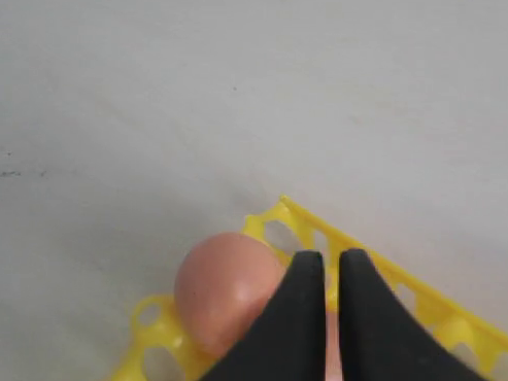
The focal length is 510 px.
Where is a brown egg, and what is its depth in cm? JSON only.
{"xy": [228, 277], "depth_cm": 18.7}
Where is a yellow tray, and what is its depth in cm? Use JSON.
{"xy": [498, 357], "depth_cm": 20.2}
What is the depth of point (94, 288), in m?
0.271
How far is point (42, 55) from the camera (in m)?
0.403
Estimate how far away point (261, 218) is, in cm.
25.1
